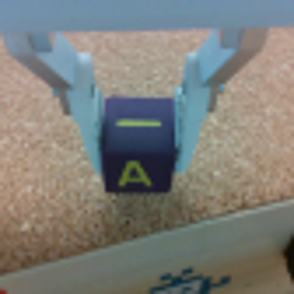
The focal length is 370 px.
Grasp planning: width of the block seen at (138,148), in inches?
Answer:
1.4 in
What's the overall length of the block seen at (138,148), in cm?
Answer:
5.1 cm
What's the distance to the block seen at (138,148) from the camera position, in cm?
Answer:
18.2 cm
